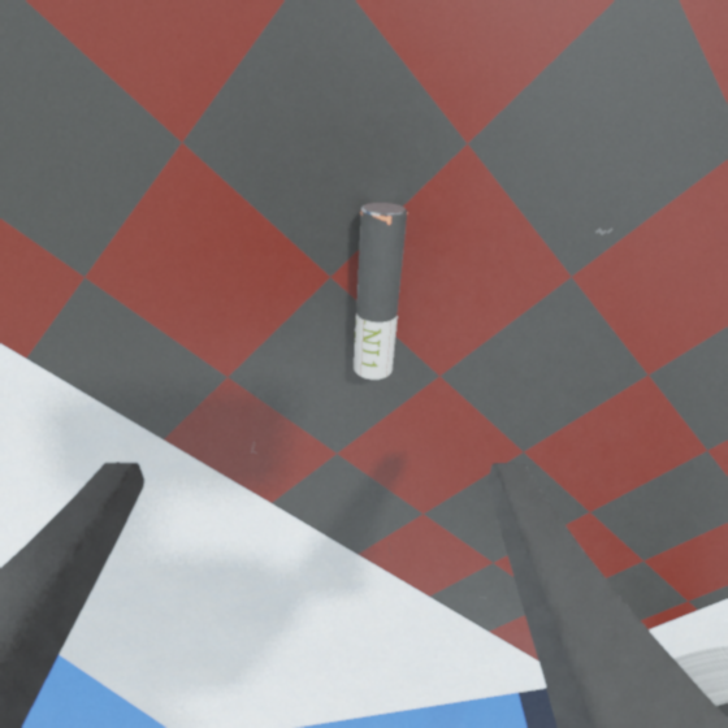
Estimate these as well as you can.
[request] Distance between end-effector fingertips and point <303, 662>, in cm?
[reply] Approx. 18.9 cm
[request] Please tell me how far I should go up or down in the tool frame to center on the battery at <378, 287>. In cm, please.
[reply] Up 3.0 cm
[request] image from the wrist: is it up or down to get on point <20, 193>
[reply] Up
[request] Calculate the gripper-frame translation, excluding approach, that aligns the gripper with point <503, 83>. In cm, please.
[reply] Right 3.9 cm and up 7.1 cm
[request] Suppose you drive the end effector forward by 1.9 cm. Would you still come up short of the battery at <378, 287>? Answer yes or no.
[reply] Yes
[request] Do I correct left or right to get aligned with the battery at <378, 287>?
[reply] Right
[request] What forward advance puts the fingertips level with point <20, 193>, in cm?
[reply] Approx. 3.9 cm
[request] Lateral offset direction of point <20, 193> relative to the TCP: left or right?
[reply] Left
